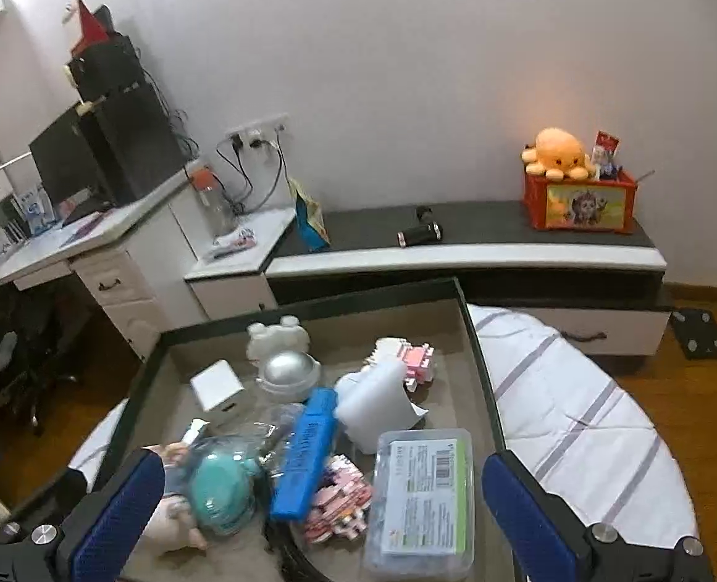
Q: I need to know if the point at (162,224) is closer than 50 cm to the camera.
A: no
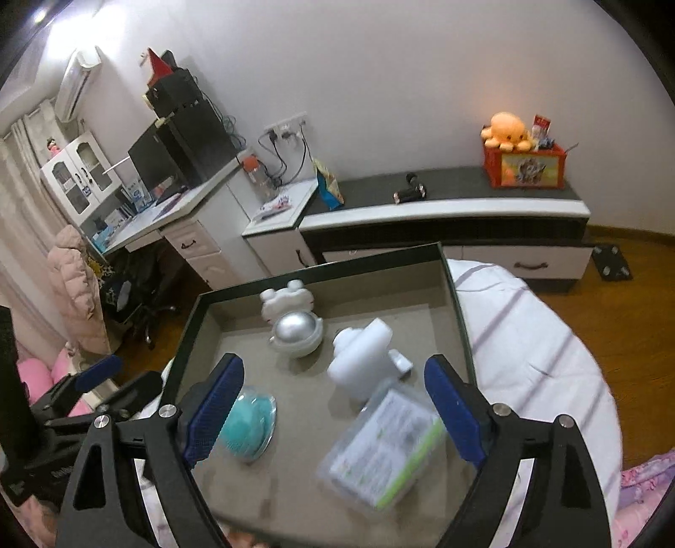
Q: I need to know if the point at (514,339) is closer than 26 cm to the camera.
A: yes
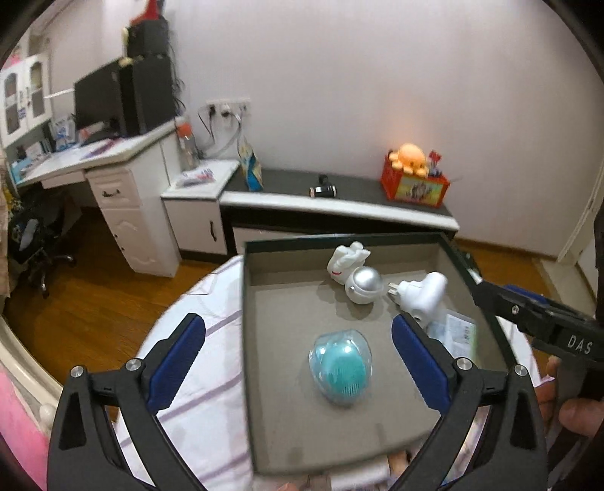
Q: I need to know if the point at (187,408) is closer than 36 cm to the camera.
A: yes
